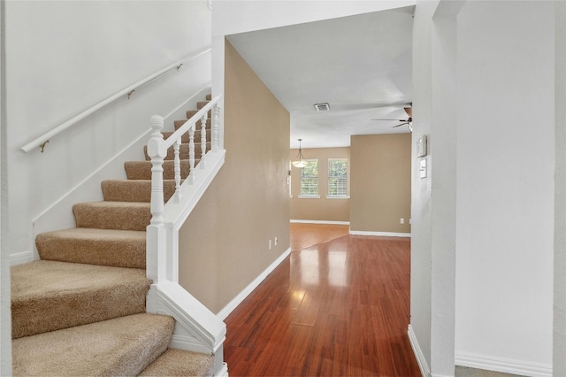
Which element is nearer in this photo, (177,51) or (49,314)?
(49,314)

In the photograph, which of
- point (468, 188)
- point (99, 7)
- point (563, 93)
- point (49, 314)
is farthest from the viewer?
point (99, 7)

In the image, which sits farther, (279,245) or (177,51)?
(279,245)

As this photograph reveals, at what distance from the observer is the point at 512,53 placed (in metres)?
1.83

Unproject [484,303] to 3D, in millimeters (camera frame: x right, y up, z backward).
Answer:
(1390, -791, -1874)

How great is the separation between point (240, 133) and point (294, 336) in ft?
6.86

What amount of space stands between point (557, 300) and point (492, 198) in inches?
59.1

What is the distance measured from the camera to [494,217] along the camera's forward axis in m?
1.85

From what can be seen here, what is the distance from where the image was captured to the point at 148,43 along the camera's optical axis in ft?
10.5

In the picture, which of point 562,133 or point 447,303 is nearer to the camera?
point 562,133

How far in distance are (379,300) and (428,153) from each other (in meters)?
1.97

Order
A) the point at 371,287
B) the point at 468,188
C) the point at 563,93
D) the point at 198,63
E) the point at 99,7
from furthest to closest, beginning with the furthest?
the point at 198,63, the point at 371,287, the point at 99,7, the point at 468,188, the point at 563,93

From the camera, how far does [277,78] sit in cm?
364

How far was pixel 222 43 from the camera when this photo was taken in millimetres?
2699

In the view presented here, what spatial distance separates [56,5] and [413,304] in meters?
3.79

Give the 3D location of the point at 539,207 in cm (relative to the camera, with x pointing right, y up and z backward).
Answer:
(170, -13, -180)

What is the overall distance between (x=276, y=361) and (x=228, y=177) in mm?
1669

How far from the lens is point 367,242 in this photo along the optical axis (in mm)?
6223

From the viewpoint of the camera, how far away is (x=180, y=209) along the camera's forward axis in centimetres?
194

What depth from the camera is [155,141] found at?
5.65 feet

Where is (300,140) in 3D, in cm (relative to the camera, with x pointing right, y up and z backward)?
(51, 144, -808)

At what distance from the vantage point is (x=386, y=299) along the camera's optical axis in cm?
305

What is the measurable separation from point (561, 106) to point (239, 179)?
106 inches
